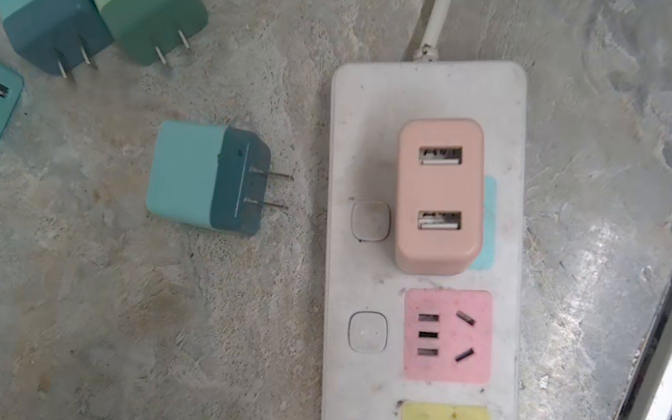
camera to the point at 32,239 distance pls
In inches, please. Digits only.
9
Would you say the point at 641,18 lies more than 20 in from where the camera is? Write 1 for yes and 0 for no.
0
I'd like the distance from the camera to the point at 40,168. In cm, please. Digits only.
24
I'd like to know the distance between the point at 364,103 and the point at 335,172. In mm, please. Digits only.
29
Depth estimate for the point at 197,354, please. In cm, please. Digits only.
21
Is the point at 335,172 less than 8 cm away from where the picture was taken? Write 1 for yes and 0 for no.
0
